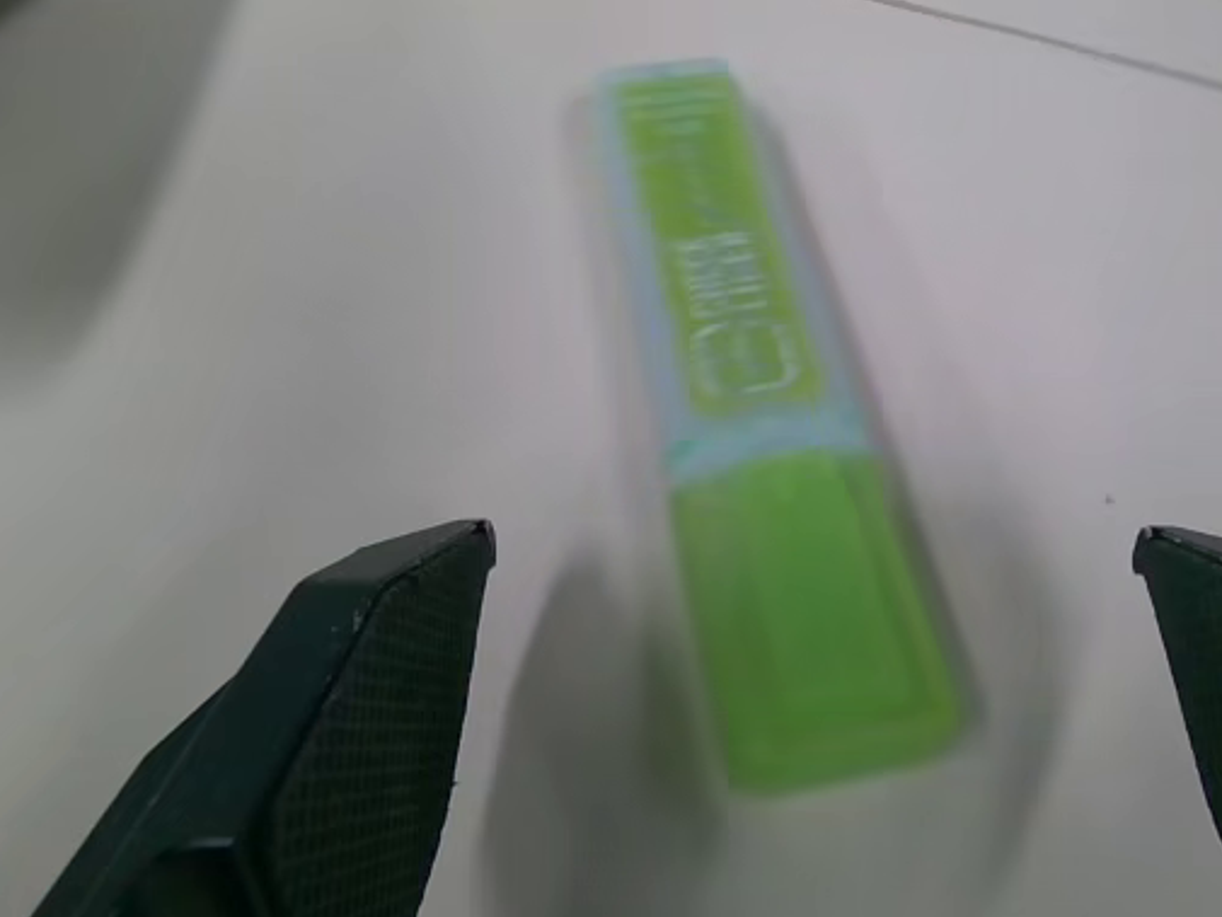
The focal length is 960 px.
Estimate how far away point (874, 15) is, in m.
0.19
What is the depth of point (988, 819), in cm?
10.4
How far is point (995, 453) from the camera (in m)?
0.13
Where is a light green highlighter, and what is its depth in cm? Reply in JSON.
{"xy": [811, 613], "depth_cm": 10.3}
